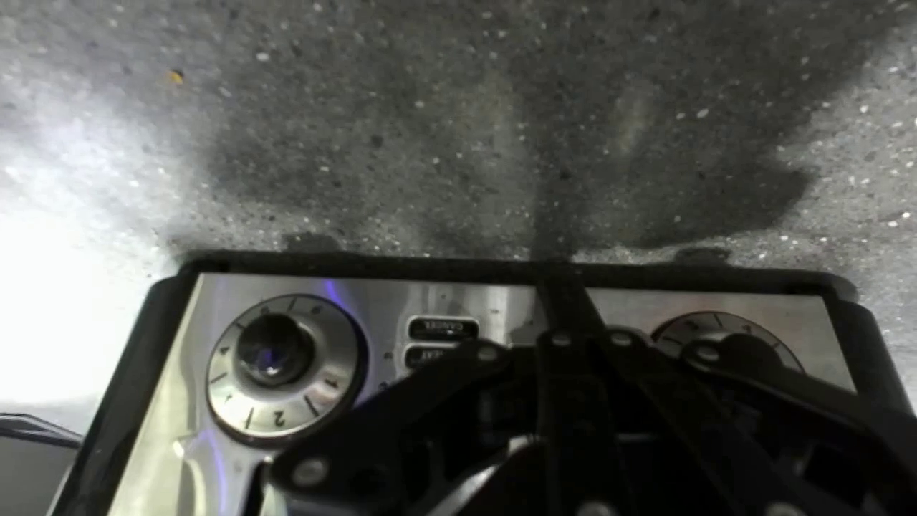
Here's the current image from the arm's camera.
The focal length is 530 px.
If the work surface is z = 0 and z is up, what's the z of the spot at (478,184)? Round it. 0 inches
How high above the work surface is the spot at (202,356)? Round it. 2 inches
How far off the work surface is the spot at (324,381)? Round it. 2 inches
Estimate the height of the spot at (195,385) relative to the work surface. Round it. 2 inches
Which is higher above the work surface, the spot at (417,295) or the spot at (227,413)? The spot at (227,413)
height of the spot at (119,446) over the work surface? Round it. 3 inches
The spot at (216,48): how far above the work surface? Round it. 0 inches
